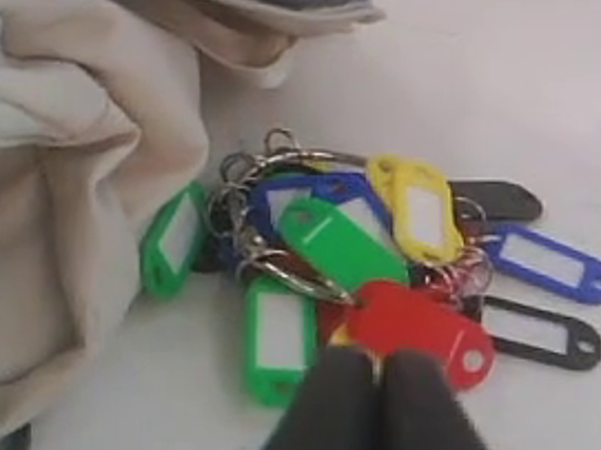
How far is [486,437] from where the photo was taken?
324 mm

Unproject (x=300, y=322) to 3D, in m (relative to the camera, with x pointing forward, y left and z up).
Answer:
(0.338, 0.000, -0.030)

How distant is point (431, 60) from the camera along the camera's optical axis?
1.564 ft

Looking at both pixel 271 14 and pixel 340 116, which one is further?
pixel 340 116

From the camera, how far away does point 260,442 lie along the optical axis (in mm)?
316

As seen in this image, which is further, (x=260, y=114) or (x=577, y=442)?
(x=260, y=114)

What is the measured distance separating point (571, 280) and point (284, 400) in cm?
11.3

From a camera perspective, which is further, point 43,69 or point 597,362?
point 597,362

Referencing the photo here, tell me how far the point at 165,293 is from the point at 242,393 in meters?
0.042

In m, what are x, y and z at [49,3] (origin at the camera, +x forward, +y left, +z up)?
(0.284, 0.064, 0.057)

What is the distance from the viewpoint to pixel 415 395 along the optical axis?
104 millimetres

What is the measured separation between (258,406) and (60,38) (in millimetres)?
119

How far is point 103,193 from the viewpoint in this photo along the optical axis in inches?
12.44

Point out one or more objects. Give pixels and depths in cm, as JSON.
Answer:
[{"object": "key tags", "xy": [362, 262], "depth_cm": 34.1}]

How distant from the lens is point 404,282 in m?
0.340

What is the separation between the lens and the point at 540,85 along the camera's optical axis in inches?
18.51

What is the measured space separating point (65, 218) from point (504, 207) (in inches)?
6.32

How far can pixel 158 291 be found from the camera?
346mm
